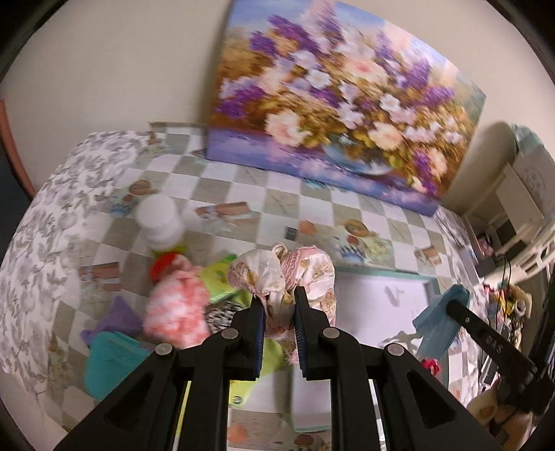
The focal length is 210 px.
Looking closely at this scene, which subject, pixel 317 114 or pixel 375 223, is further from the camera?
pixel 375 223

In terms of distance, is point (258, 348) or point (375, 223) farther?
point (375, 223)

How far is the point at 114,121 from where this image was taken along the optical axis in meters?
0.424

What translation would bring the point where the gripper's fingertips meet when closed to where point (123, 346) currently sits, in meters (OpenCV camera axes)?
(-0.148, 0.069, 0.015)

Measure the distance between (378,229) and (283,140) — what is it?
26.2 centimetres

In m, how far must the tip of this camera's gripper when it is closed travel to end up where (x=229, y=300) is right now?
0.154

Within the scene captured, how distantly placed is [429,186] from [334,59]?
1.202 feet

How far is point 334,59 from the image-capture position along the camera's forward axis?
272 millimetres

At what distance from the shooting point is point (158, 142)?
0.425 metres

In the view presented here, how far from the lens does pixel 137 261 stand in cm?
27.7

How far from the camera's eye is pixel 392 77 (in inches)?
10.84

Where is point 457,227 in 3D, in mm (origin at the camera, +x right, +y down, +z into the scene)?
(576, -35, 494)

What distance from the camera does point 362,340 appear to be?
0.904 feet

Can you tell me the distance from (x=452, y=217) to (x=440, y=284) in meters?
0.308

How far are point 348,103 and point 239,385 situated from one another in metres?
0.477

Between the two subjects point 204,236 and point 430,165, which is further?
point 430,165

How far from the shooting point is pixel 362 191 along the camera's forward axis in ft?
1.460

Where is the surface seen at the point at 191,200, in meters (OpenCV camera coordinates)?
(-0.152, -0.068, 0.356)

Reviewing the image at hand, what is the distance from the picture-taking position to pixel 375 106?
1.055ft

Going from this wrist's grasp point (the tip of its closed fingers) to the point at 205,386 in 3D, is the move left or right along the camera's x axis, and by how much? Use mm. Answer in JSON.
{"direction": "left", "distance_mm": 21}

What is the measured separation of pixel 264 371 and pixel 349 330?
5.34 inches

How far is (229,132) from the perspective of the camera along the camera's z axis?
37.9 cm

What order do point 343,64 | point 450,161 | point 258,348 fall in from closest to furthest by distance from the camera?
point 258,348 < point 343,64 < point 450,161

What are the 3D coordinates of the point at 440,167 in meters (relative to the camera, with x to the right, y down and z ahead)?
(0.395, -0.172, 0.380)

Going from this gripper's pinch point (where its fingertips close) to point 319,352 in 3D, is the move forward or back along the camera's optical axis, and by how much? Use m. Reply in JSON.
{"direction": "back", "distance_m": 0.061}

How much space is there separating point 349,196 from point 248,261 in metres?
0.373

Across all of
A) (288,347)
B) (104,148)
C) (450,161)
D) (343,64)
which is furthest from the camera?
(104,148)
